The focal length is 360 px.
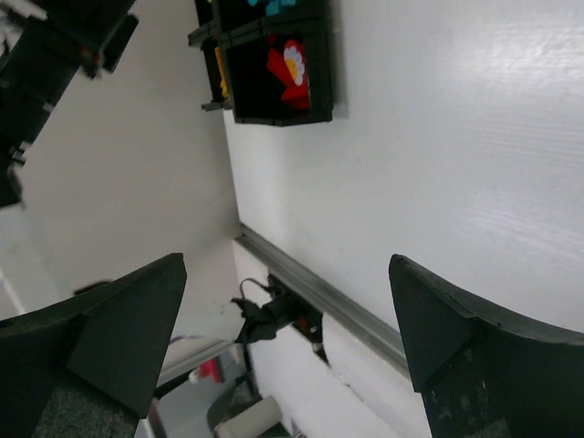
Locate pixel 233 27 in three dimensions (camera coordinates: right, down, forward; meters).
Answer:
(-0.099, -0.278, 0.525)

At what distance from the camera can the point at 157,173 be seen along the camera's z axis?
0.812 meters

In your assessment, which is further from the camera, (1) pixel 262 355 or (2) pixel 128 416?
(1) pixel 262 355

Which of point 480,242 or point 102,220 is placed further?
point 102,220

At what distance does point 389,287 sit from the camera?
0.504 meters

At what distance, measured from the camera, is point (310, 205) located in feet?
2.009

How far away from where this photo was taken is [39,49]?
1.214 feet

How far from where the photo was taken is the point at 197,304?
24.33 inches

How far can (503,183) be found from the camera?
326 mm

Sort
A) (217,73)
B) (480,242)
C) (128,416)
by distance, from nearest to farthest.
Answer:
(128,416) → (480,242) → (217,73)

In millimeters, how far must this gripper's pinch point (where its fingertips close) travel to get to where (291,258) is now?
589

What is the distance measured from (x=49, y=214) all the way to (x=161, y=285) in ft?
2.459

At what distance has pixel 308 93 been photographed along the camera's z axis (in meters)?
0.453

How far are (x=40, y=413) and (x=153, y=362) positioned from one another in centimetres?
4.9

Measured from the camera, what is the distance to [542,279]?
0.321 metres

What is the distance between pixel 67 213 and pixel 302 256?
19.52 inches

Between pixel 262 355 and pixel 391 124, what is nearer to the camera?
pixel 391 124

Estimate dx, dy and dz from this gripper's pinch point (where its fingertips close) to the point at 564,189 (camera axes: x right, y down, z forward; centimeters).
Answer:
(21.9, -4.1, 13.6)

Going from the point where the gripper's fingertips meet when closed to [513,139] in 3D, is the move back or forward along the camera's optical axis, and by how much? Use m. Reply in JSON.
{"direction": "forward", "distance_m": 0.158}

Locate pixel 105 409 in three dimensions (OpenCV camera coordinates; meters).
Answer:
(-0.050, 0.049, 0.091)

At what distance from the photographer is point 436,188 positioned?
389 millimetres

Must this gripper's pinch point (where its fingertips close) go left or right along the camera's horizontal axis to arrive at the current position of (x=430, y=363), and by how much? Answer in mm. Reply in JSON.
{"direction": "right", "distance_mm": 43}

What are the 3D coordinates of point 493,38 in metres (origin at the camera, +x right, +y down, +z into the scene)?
(0.162, -0.149, 0.297)

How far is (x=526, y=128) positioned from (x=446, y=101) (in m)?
0.079

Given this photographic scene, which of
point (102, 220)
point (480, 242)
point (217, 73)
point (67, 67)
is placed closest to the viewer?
point (480, 242)

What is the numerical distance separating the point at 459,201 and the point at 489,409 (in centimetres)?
33.0

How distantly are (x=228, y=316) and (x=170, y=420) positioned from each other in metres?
2.499
